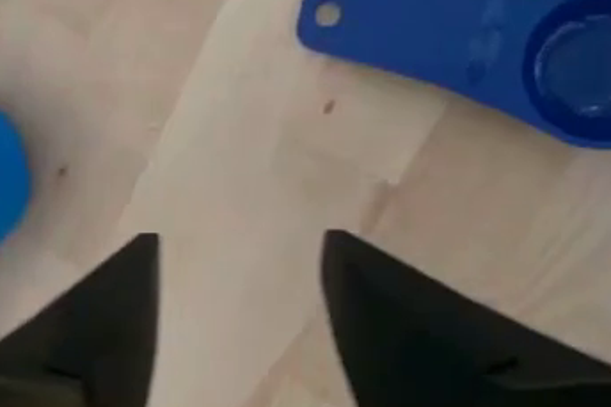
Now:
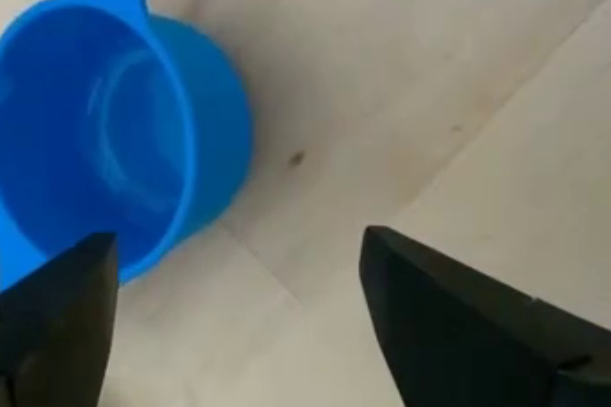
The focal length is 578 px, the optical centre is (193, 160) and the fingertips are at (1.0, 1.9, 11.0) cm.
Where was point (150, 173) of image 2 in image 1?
out of view
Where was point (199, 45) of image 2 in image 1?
out of view
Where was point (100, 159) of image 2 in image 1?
out of view
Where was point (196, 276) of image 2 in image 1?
[9, 276]
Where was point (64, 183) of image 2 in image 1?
out of view
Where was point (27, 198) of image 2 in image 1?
out of view
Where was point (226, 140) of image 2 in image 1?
[5, 165]
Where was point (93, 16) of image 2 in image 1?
out of view
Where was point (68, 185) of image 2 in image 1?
out of view
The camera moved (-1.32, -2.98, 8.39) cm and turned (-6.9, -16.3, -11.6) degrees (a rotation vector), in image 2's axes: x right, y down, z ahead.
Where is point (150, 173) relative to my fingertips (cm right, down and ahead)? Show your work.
Same point in image 1: out of view, so can't triangulate
Estimated depth ≈ 20.2 cm
Right of the camera = (x - centre x) × depth / focal length = (150 - 193) × 20.2 / 578 = -1.5 cm
Down from the camera = (y - centre y) × depth / focal length = (173 - 160) × 20.2 / 578 = 0.5 cm
From the fingertips = (right, down, depth) - fingertips = (-1.5, 0.5, 20.2) - (1.0, 1.9, 11.0) = (-2.5, -1.4, 9.2) cm
Between the fingers? no
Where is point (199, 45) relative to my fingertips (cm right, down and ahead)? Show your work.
Same point in image 1: out of view, so can't triangulate
Estimated depth ≈ 16.3 cm
Right of the camera = (x - centre x) × depth / focal length = (199 - 193) × 16.3 / 578 = 0.2 cm
Down from the camera = (y - centre y) × depth / focal length = (45 - 160) × 16.3 / 578 = -3.2 cm
From the fingertips = (right, down, depth) - fingertips = (0.2, -3.2, 16.3) - (1.0, 1.9, 11.0) = (-0.8, -5.1, 5.3) cm
Between the fingers? no
